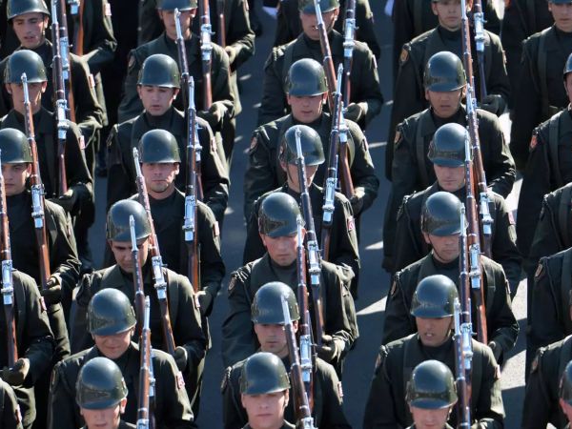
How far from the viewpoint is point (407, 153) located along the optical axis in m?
16.3

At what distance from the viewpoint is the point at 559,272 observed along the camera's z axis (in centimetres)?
1433

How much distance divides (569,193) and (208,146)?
3076 mm

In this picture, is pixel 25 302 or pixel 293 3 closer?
pixel 25 302

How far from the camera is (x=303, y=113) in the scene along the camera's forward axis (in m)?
16.4

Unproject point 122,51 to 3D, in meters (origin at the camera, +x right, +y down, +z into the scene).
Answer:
(-1.57, -1.56, 19.98)

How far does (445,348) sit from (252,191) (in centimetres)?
316

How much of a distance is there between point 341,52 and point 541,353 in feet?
16.4

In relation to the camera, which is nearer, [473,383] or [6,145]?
[473,383]

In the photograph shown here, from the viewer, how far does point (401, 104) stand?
694 inches

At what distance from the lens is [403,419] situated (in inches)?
540

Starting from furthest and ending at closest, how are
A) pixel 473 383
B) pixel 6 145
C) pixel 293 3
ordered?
pixel 293 3
pixel 6 145
pixel 473 383

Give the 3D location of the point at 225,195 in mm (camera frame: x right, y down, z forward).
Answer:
(-480, -147, 16521)

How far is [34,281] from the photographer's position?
1496 centimetres

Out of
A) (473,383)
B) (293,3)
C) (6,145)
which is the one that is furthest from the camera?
(293,3)

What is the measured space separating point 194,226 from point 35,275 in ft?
4.43

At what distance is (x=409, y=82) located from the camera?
57.7ft

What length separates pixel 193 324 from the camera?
47.7ft

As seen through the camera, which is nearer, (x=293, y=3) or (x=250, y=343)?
(x=250, y=343)

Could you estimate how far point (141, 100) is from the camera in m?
17.5

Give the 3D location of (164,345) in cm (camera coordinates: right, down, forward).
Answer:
(-84, 90, 1436)

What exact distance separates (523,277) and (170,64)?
332 centimetres

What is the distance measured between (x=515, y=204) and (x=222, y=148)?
2.69m
